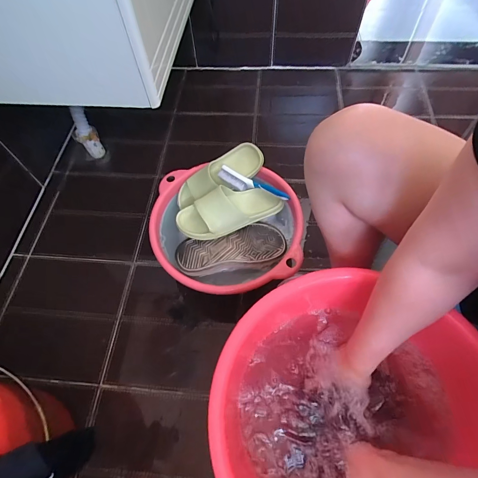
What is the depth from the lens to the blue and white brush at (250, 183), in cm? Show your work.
Opposite edges: (219, 171), (288, 200)
Physical size parallel to the image plane: about 17.8 cm
Size in the image = sqrt((288 - 219)^2 + (200 - 171)^2) = 75 px
Focal length: about 300 px
Distance = focal length * physical size / size in the image = 300 * 17.8 / 75 = 71.2 cm
